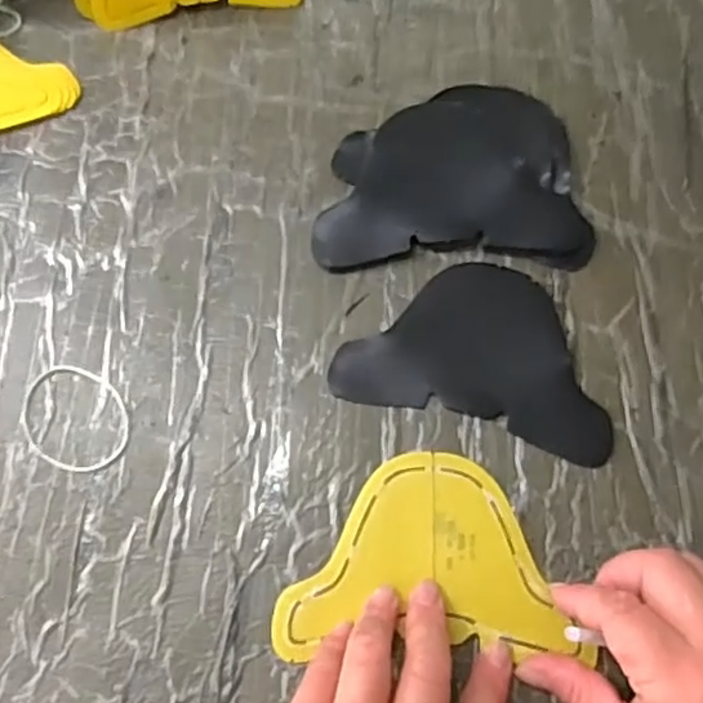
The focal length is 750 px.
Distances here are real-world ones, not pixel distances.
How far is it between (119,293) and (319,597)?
0.187 m

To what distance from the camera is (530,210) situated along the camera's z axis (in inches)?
16.06

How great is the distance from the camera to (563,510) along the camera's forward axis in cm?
36.8

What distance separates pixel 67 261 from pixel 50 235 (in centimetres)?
1.9

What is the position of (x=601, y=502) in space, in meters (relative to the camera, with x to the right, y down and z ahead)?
(0.120, 0.072, 0.369)

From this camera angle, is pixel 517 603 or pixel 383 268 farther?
pixel 383 268

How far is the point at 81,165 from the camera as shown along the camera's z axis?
16.57 inches

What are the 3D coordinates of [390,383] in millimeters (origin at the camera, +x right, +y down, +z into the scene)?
(20, 16, 386)

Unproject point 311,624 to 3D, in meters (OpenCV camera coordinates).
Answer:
(-0.018, 0.122, 0.348)

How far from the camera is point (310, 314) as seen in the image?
39.8 cm

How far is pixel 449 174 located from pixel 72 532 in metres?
0.266

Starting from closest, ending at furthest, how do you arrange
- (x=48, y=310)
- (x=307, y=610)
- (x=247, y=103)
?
(x=307, y=610), (x=48, y=310), (x=247, y=103)

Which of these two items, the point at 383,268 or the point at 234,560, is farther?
the point at 383,268

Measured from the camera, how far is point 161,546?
0.361 metres

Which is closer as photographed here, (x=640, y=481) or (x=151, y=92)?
(x=640, y=481)

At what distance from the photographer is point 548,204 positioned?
0.410 meters

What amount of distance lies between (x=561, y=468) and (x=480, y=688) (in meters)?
0.107

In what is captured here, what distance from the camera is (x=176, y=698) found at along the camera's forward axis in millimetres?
340

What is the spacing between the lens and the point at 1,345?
0.390 meters

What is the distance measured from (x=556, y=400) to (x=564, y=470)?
0.114ft

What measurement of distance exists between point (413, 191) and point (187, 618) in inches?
9.52

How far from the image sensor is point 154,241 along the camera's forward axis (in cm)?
40.9

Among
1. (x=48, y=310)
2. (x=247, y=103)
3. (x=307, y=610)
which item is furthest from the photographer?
(x=247, y=103)
